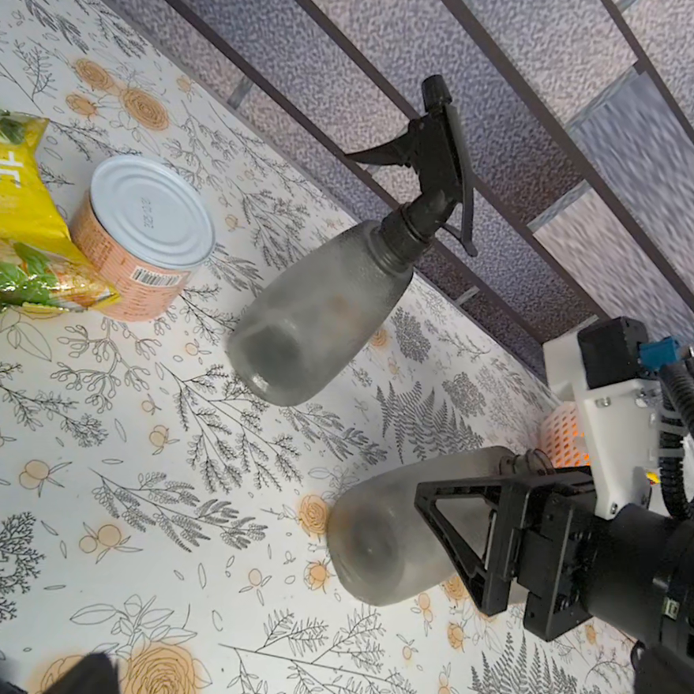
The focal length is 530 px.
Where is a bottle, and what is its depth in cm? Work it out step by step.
Location: (311, 320)
Edges: (236, 374), (465, 152)
Size in pixels = √((465 - 236)² + (374 - 152)²) = 319 px
True size ≈ 20.1 cm
Distance = focal length × true size / size in pixels = 530 × 20.1 / 319 = 33.4 cm
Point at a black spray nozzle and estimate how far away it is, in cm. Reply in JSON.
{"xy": [427, 148], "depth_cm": 29.9}
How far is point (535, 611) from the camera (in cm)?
24.7
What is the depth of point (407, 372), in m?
0.534
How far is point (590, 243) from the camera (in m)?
0.649
